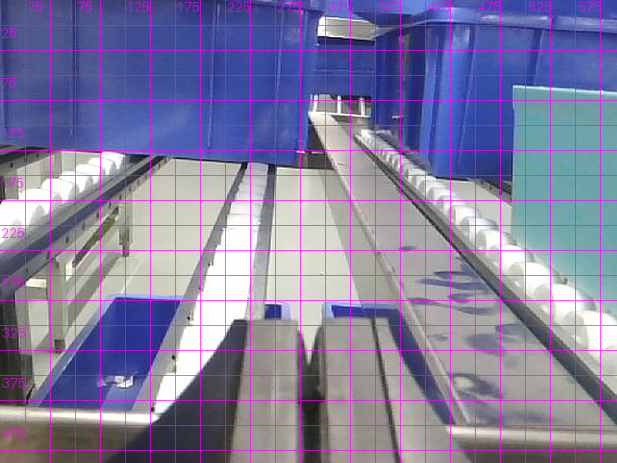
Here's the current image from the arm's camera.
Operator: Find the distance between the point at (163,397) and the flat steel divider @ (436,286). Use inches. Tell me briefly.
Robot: I get 4.6 in.
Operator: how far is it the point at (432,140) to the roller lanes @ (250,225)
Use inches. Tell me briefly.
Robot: I get 11.2 in.
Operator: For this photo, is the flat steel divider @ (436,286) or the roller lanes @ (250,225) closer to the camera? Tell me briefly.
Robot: Should be the flat steel divider.
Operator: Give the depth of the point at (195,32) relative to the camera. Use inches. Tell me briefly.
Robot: It's about 23.4 in away.
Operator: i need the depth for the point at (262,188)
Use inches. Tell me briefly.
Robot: Approximately 22.0 in.
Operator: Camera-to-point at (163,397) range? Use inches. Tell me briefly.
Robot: 9.0 in from the camera.
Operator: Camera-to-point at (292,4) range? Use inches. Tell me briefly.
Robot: I'd say 22.4 in.
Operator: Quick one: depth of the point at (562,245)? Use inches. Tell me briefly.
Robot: 14.1 in or so.
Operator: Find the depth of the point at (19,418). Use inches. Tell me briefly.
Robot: It's 5.9 in away.
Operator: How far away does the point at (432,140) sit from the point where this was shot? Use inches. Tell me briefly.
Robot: The depth is 25.6 in.
